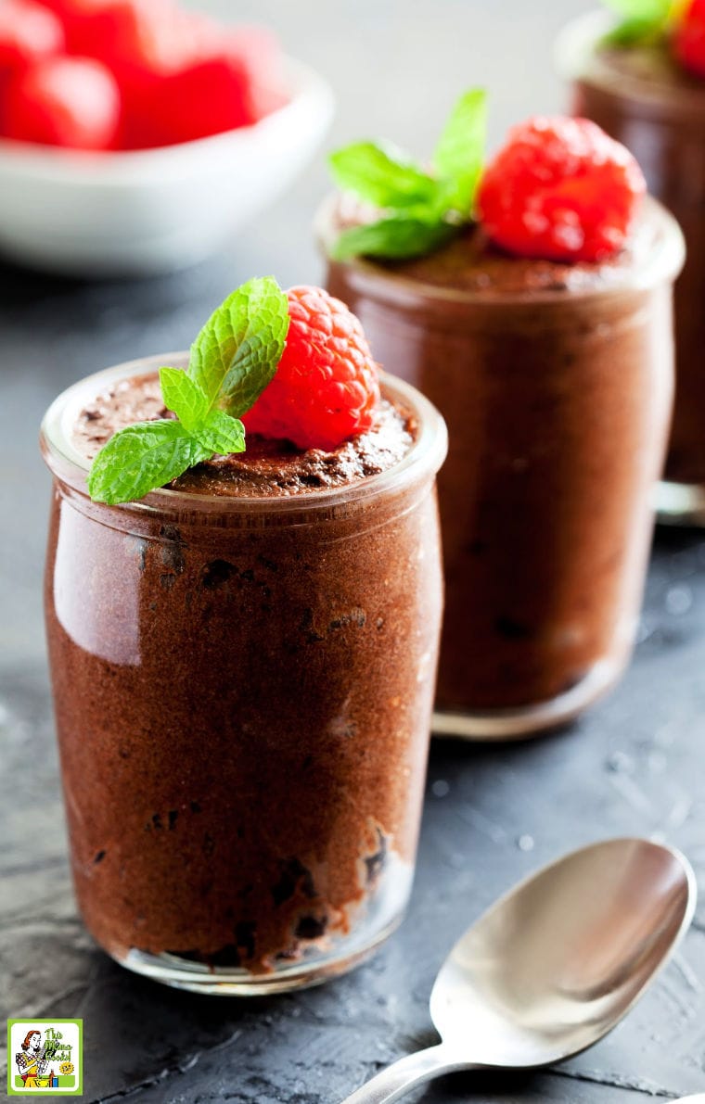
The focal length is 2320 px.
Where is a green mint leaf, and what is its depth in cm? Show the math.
Pixel: (241, 346)
Endpoints: (210, 410), (272, 277)
Size in pixels = √((272 − 210)² + (410 − 277)²) = 147 px
Physical size ≈ 2.2 cm
Distance = focal length × physical size ÷ size in pixels = 2320 × 2.2 ÷ 147 = 34.7 cm
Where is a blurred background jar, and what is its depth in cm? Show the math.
Pixel: (533, 456)
Endpoints: (525, 261), (547, 726)
Size in pixels = √((547 − 525)² + (726 − 261)²) = 466 px
Physical size ≈ 8.3 cm
Distance = focal length × physical size ÷ size in pixels = 2320 × 8.3 ÷ 466 = 41.3 cm
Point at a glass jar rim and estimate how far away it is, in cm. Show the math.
Pixel: (189, 501)
Endpoints: (40, 437), (441, 463)
Size in pixels = √((441 − 40)² + (463 − 437)²) = 402 px
Physical size ≈ 6.0 cm
Distance = focal length × physical size ÷ size in pixels = 2320 × 6.0 ÷ 402 = 34.6 cm
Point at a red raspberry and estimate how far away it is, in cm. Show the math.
Pixel: (559, 191)
Endpoints: (478, 197), (646, 186)
Size in pixels = √((646 − 478)² + (197 − 186)²) = 168 px
Physical size ≈ 3.0 cm
Distance = focal length × physical size ÷ size in pixels = 2320 × 3.0 ÷ 168 = 41.4 cm
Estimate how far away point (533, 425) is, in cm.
40.7
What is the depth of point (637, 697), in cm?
45.4
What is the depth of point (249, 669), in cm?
34.0
